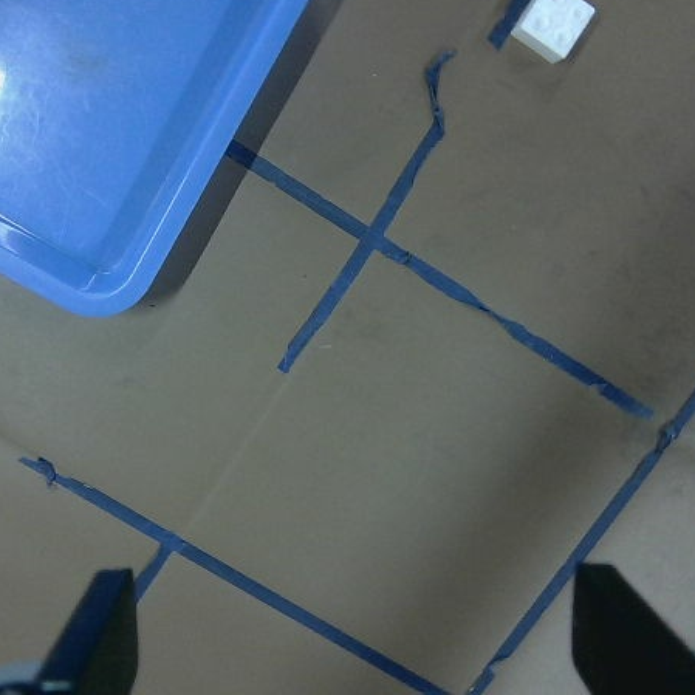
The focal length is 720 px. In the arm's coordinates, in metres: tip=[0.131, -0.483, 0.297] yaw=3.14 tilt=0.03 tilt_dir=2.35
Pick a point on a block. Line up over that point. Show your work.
Block: pixel (558, 14)
Going straight down, the gripper lands at: (308, 362)
Offset right in the picture ≈ 0.143 m
Offset up in the picture ≈ 0.202 m
Picture right, in the arm's axes = (cos(yaw), sin(yaw)) = (cos(3.14), sin(3.14)) = (-1.000, 0.002)
Picture up, in the arm's axes = (-sin(yaw), cos(yaw)) = (-0.002, -1.000)
Move = offset right · picture right + offset up · picture up = 0.143 · (-1.000, 0.002) + 0.202 · (-0.002, -1.000) = (-0.143, -0.202) m
New position = tip + move = (0.131, -0.483) + (-0.143, -0.202) = (-0.012, -0.685) m
Distance to move = √((-0.143)² + (-0.202)²) = 0.247 m
Lined up before moving (within 0.02 m)? 0.247 ≥ 0.02, so no
